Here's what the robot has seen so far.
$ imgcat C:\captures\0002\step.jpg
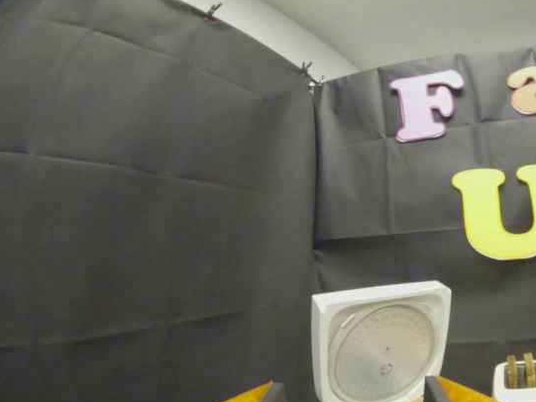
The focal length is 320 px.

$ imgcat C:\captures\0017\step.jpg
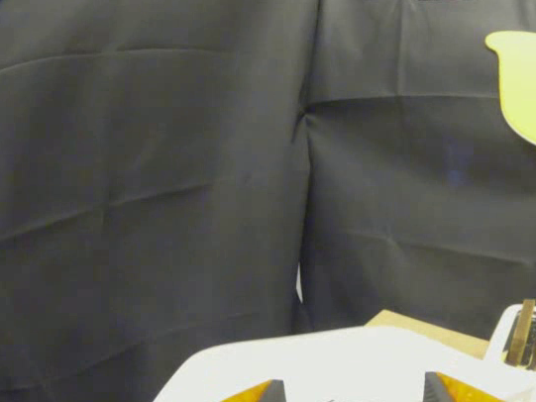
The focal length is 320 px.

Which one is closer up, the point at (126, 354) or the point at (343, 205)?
The point at (126, 354), I think.
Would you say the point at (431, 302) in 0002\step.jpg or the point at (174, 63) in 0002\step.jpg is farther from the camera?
The point at (174, 63) in 0002\step.jpg is further.
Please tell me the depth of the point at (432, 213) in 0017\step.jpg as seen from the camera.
Estimated at 565 mm.
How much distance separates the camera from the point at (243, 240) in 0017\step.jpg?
Depth: 687 mm.
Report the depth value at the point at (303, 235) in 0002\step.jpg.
Roughly 1178 mm from the viewpoint.
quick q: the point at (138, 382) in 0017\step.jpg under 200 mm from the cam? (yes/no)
No.
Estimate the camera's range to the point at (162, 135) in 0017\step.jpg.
About 567 mm.
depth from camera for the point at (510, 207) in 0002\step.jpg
It's 760 mm away.
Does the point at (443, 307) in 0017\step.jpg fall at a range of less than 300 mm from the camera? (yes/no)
No.
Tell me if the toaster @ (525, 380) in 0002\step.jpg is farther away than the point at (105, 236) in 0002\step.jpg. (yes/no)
No.
